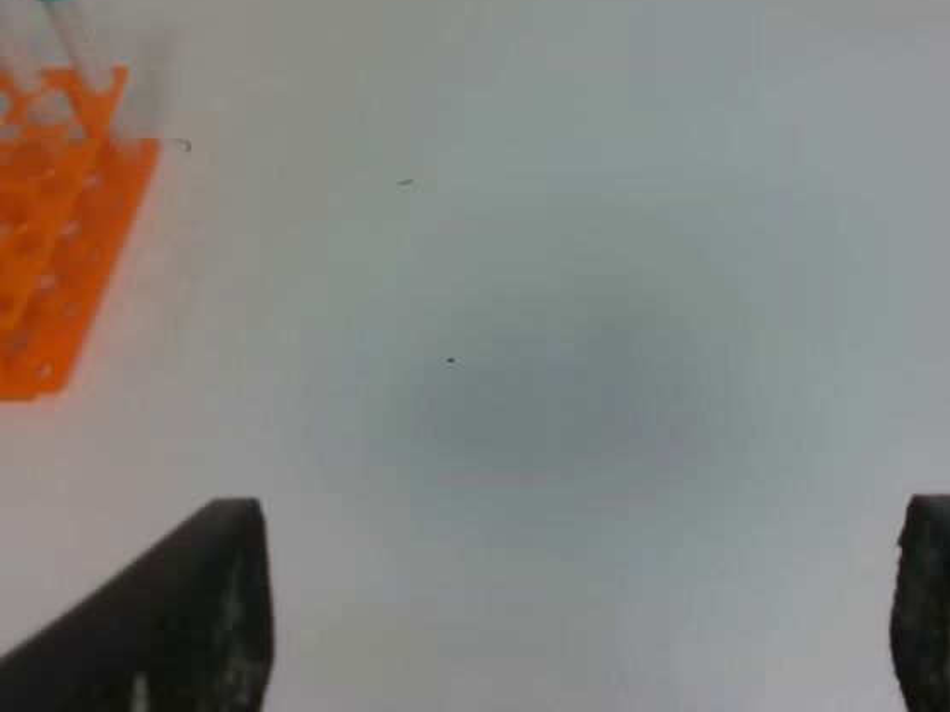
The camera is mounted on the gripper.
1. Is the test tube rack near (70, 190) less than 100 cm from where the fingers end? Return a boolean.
True
